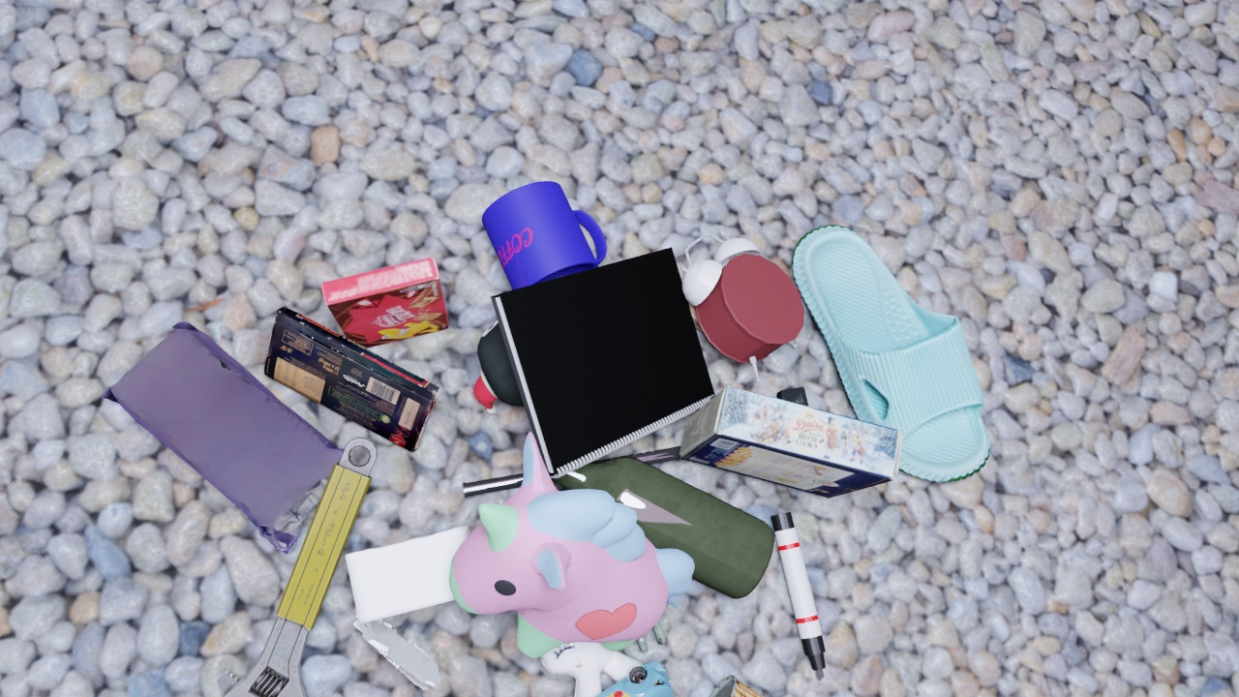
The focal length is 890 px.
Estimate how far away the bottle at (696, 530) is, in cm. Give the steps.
Opposite edges: (553, 479), (758, 583)
Real span ≈ 19.5 cm
Apparent span = √((758 − 553)² + (583 − 479)²) = 230 px
Distance = focal length × real span / apparent span = 890 × 19.5 / 230 = 75.5 cm
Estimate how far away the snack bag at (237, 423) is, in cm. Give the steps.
Opposite edges: (115, 382), (294, 543)
Real span ≈ 20.2 cm
Apparent span = √((294 − 115)² + (543 − 382)²) = 241 px
Distance = focal length × real span / apparent span = 890 × 20.2 / 241 = 74.6 cm
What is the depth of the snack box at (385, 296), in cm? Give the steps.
Opposite edges: (334, 318), (443, 291)
Real span ≈ 9.4 cm
Apparent span = √((443 − 334)² + (318 − 291)²) = 112 px
Distance = focal length × real span / apparent span = 890 × 9.4 / 112 = 74.7 cm
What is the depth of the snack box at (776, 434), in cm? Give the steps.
Opposite edges: (690, 417), (897, 472)
Real span ≈ 17.8 cm
Apparent span = √((897 − 690)² + (472 − 417)²) = 214 px
Distance = focal length × real span / apparent span = 890 × 17.8 / 214 = 74.0 cm
